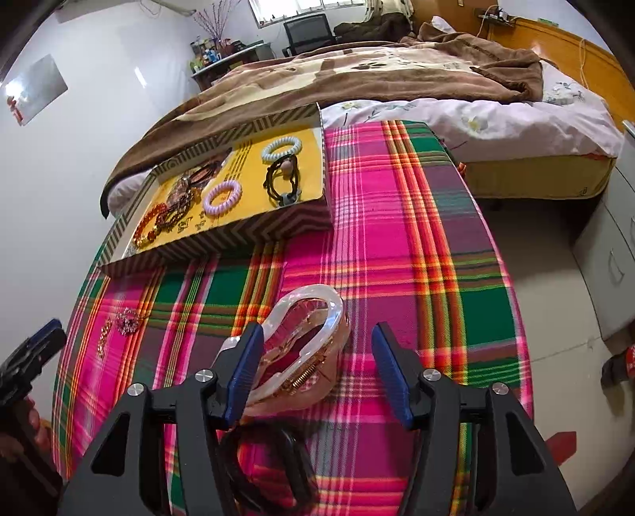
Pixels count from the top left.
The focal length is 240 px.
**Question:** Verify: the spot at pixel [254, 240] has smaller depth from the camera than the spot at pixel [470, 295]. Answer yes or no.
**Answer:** No.

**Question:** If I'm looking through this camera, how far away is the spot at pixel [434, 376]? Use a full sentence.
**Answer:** From the lens, the spot at pixel [434, 376] is about 7.4 cm away.

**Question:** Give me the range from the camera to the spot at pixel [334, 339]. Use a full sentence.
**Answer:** The depth of the spot at pixel [334, 339] is 12.5 cm.

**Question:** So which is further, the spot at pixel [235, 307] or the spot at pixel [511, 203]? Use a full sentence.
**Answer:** In terms of distance to the camera, between the spot at pixel [235, 307] and the spot at pixel [511, 203] the larger belongs to the spot at pixel [511, 203].

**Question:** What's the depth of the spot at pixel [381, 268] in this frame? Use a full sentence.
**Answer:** The spot at pixel [381, 268] is at a depth of 16.6 cm.

